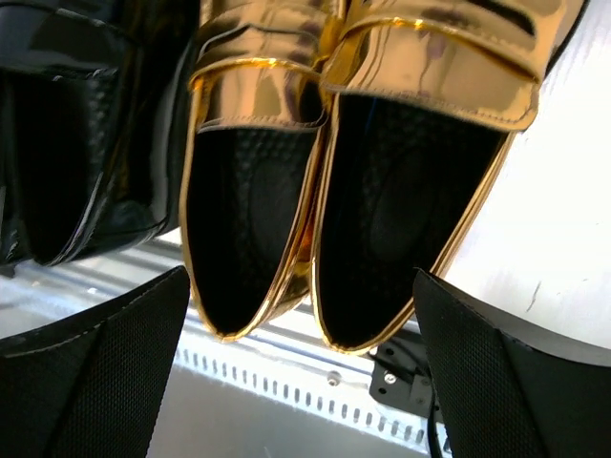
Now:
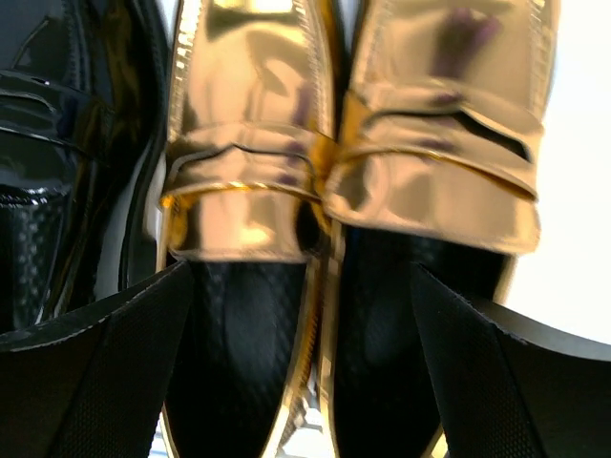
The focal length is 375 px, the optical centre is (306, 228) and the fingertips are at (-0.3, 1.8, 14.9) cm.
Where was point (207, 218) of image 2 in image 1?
[225, 91]
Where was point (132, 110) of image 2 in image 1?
[175, 6]
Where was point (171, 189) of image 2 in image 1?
[198, 68]
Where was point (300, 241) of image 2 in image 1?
[302, 114]
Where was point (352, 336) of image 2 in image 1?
[359, 224]
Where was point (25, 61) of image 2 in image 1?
out of view
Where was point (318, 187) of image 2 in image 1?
[325, 65]
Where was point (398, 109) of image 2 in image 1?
out of view
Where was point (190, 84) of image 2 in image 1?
out of view
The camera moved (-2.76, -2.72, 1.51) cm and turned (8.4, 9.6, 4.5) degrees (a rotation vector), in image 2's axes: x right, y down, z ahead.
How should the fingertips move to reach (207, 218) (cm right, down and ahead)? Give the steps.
In image 1: (225, 91)
Lens distortion: small
Corrected for the turn = (225, 91) rotated by (-8.4, -9.6, -4.5) degrees = (152, 154)
Disparity in y = 154 - 218 = -64 px
Pixels from centre = 154 - 228 = -74 px
Depth = (focal length * move down - pixels from centre * move ahead) / disparity = (375 * (-2.72) - (-74) * 1.51) / (-64) = (-1020 - (-111.74)) / (-64) = -908.26 / (-64) = 14.2 cm
Right of the camera = (x - centre x) * depth / focal length = (207 - 306) * 14.2 / 375 = -3.7 cm
Down from the camera = (y - centre y) * depth / focal length = (218 - 228) * 14.2 / 375 = -0.4 cm
Offset = (right, down, depth) - fingertips = (-3.7, -0.4, 14.2) - (-0.3, 1.8, 14.9) = (-3.4, -2.2, -0.7) cm
Between the fingers? no
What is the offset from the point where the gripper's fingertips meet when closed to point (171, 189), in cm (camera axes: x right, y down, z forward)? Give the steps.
In image 1: (198, 68)
Lens distortion: small
Corrected for the turn = (198, 68) rotated by (-8.4, -9.6, -4.5) degrees = (123, 133)
Disparity in y = 133 - 189 = -56 px
Pixels from centre = 133 - 228 = -95 px
Depth = (focal length * move down - pixels from centre * move ahead) / disparity = (375 * (-2.72) - (-95) * 1.51) / (-56) = (-1020 - (-143.45)) / (-56) = -876.55 / (-56) = 15.7 cm
Right of the camera = (x - centre x) * depth / focal length = (171 - 306) * 15.7 / 375 = -5.7 cm
Down from the camera = (y - centre y) * depth / focal length = (189 - 228) * 15.7 / 375 = -1.6 cm
Offset = (right, down, depth) - fingertips = (-5.7, -1.6, 15.7) - (-0.3, 1.8, 14.9) = (-5.4, -3.4, 0.8) cm
Between the fingers? no
